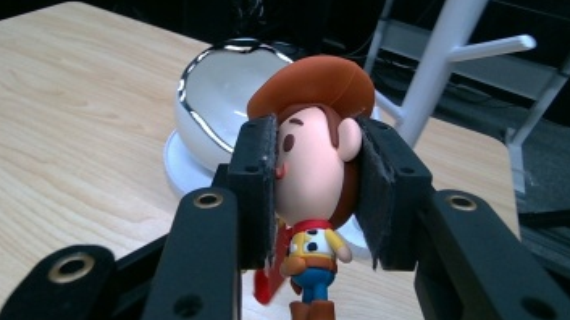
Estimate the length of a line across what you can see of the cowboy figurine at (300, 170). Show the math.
Actual span ≈ 5.8 cm
Endpoints: (286, 275), (317, 58)
Apparent span = √((317 − 286)² + (275 − 58)²) = 219 px
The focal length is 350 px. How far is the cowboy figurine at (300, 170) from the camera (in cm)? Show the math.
Depth = focal length × actual span / apparent span = 350 × 5.8 / 219 = 9.3 cm
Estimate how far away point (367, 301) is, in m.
0.280
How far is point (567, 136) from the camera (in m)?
1.717
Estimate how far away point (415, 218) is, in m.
0.076
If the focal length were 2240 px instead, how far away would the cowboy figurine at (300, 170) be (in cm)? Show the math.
Depth = focal length × actual span / apparent span = 2240 × 5.8 / 219 = 59.3 cm
